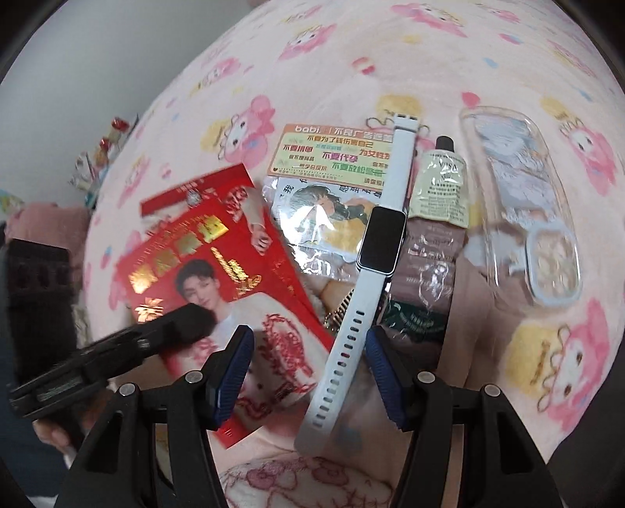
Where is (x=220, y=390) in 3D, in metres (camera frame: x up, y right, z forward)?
(-0.042, -0.030, 0.070)

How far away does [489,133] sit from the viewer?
0.117m

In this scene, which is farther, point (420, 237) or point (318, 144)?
point (318, 144)

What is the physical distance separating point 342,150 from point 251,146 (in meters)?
0.088

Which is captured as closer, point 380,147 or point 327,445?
point 327,445

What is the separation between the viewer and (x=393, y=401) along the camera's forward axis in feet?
0.238

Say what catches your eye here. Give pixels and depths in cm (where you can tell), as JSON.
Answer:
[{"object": "cream tube", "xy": [441, 192], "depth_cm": 12.1}, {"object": "clear phone case", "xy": [520, 188]}, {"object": "white smartwatch", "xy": [365, 281], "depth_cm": 12.7}]

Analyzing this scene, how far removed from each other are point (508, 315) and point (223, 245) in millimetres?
175

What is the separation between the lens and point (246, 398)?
11.4 cm

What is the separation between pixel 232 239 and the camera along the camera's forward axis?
0.142 meters

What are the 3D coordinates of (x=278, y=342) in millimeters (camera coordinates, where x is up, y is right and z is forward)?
(-41, -17, 126)

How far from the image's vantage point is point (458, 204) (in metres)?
0.116

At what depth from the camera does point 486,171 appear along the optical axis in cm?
11.6

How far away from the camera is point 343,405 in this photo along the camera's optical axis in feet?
0.390

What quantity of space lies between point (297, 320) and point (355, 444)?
0.283 ft

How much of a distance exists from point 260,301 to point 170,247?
67 mm

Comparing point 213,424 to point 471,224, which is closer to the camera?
point 213,424

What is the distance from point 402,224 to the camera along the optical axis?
0.129 metres
